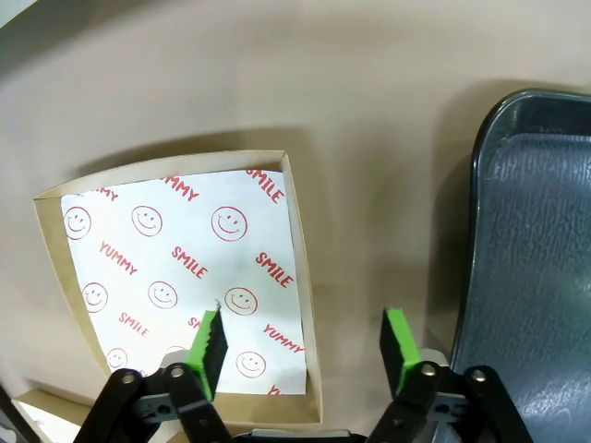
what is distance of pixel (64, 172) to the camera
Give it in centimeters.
Roughly 15.2 centimeters from the viewpoint.
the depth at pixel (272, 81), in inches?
5.0 inches or so.
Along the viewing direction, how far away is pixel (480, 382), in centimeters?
8.1 centimeters from the camera.
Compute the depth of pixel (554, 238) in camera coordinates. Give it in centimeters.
Depth: 13.9 centimeters.
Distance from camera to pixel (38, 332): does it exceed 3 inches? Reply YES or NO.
YES.
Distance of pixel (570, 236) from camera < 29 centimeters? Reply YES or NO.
YES.
